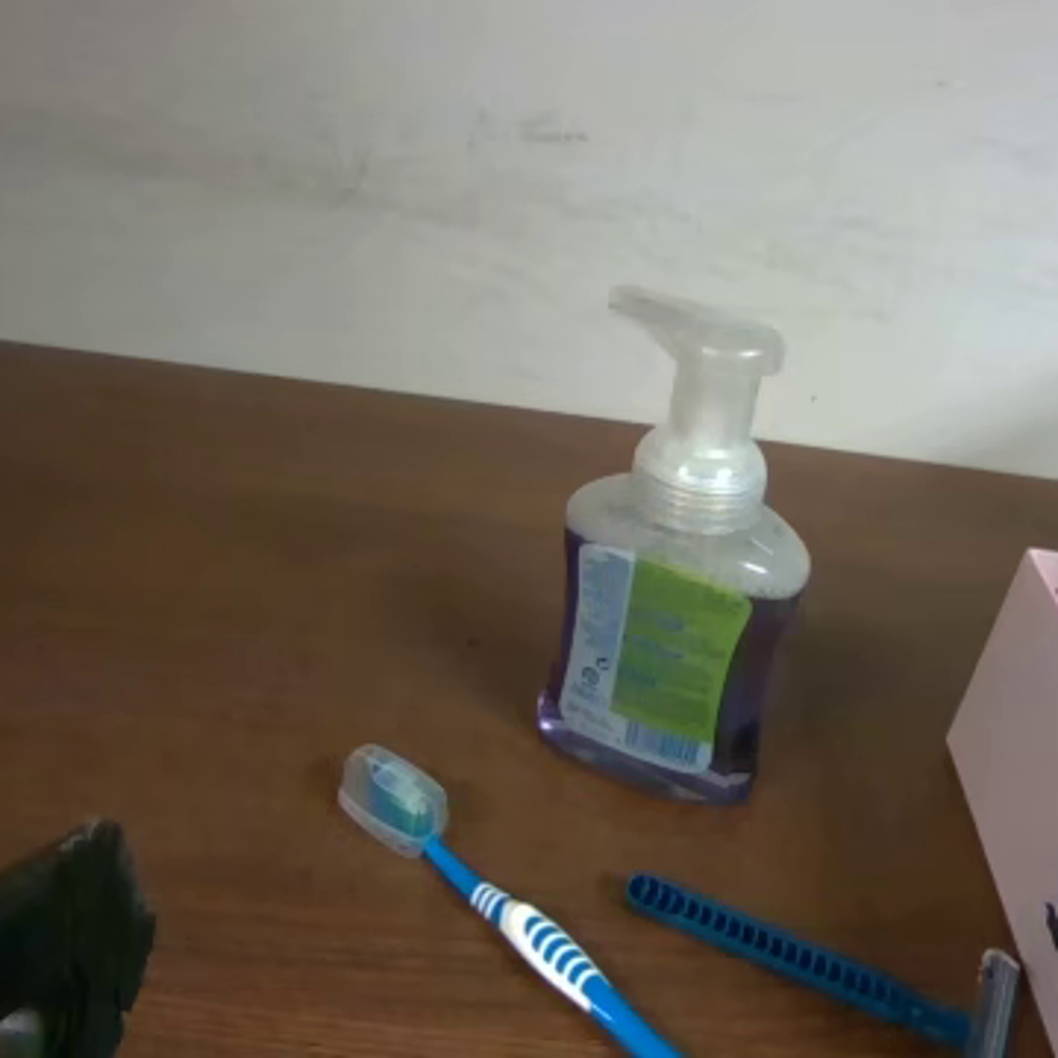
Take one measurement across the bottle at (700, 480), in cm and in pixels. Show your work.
True size ≈ 16.5 cm
Opposite edges: (636, 783), (735, 317)
Apparent size = √((735 - 636)² + (783 - 317)²) = 476 px
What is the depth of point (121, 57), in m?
0.53
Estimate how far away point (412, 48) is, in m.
0.52
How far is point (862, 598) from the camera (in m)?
0.48
